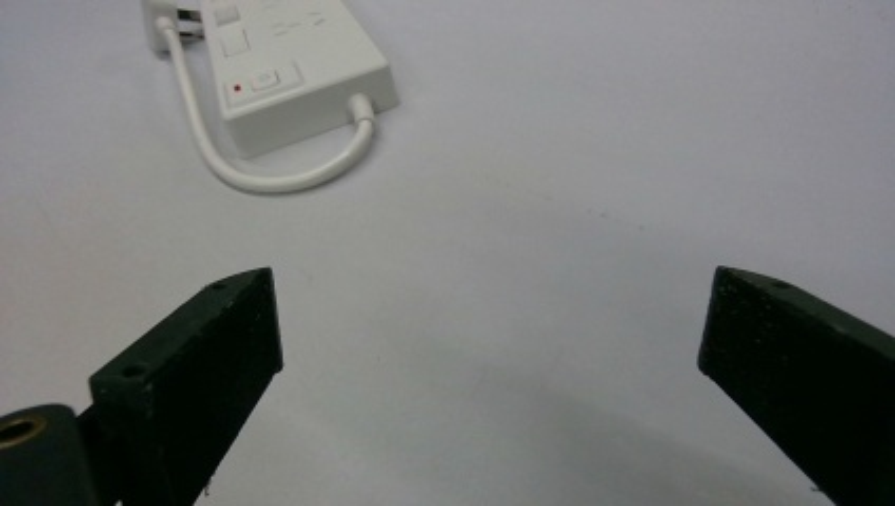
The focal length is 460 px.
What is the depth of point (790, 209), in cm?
17.3
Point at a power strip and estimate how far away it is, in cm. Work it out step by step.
Pixel: (296, 57)
Edge pixels: (216, 81), (371, 40)
Size in pixels = sqrt((371 - 216)^2 + (81 - 40)^2) = 160 px
Actual size: about 8.3 cm
Depth = focal length * actual size / size in pixels = 460 * 8.3 / 160 = 23.9 cm
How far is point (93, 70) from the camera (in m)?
0.319
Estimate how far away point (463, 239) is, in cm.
18.3
